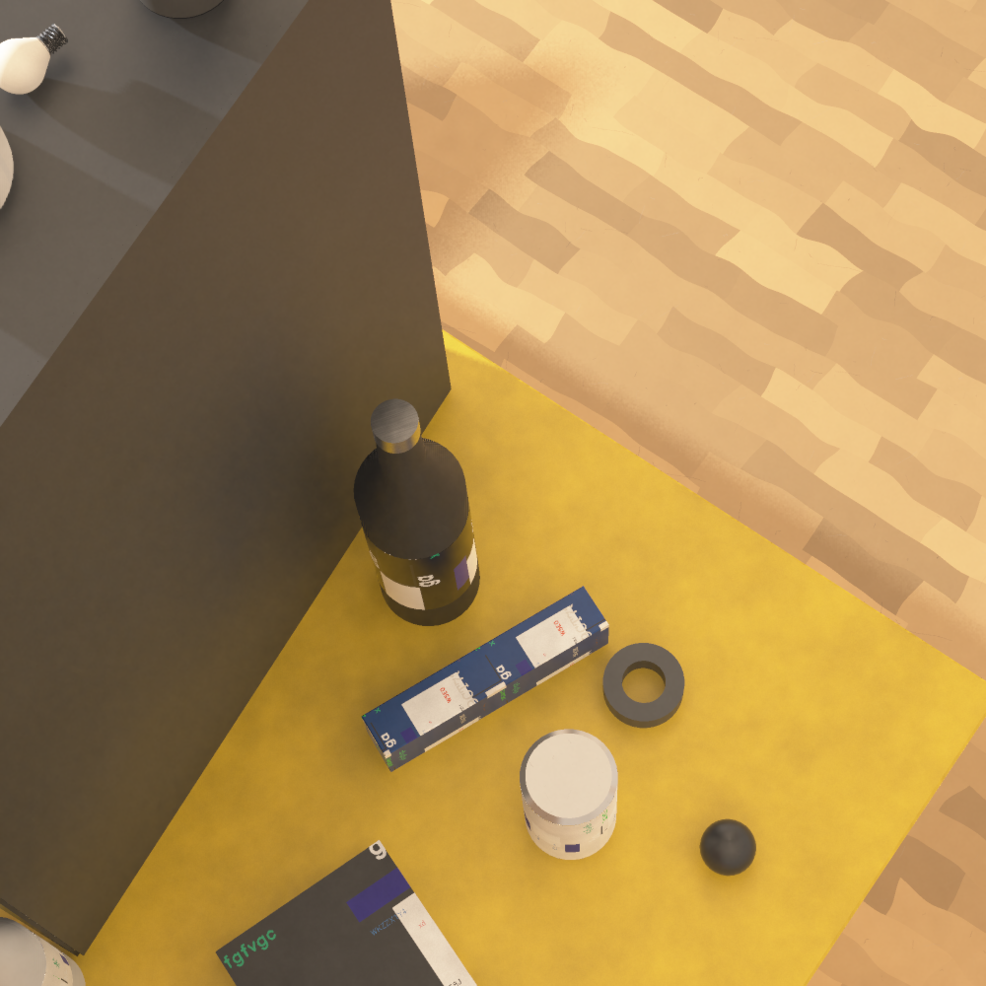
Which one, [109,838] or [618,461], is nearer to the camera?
[109,838]

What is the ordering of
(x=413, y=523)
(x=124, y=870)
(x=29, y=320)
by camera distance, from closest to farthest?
(x=29, y=320) → (x=413, y=523) → (x=124, y=870)

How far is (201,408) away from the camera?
1.195 metres

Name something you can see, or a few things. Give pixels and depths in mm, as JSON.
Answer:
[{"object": "can", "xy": [569, 794], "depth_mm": 1396}, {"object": "ball", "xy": [728, 847], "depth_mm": 1461}]

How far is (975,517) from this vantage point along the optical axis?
238.5 cm

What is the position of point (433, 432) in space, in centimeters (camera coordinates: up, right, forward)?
(4.7, -4.6, 162.9)

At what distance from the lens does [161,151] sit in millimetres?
1031

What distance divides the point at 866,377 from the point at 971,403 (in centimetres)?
12.5

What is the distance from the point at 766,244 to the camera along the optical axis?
252.4cm

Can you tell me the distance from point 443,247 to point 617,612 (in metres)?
1.059

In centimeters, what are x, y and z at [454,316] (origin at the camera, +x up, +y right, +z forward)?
(21.1, -4.7, 250.8)

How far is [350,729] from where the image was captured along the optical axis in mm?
1545

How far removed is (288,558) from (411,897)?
25.4 cm

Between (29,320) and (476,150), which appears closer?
(29,320)

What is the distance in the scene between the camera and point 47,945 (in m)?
1.410

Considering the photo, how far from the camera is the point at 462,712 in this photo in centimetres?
150.1

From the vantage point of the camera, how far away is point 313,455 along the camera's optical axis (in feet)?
4.638

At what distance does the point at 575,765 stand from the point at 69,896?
1.148 feet
